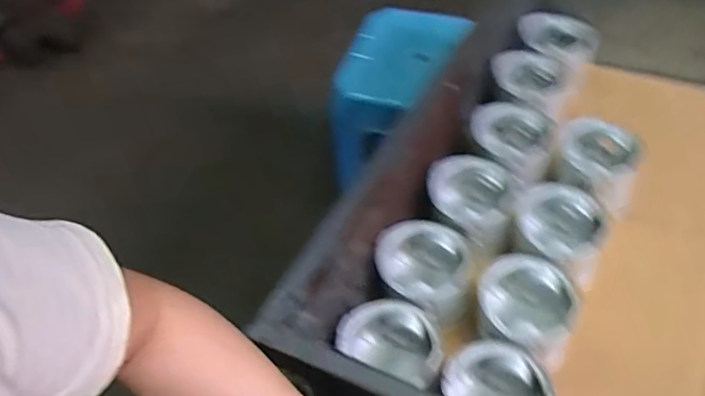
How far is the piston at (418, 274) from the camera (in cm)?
63.3
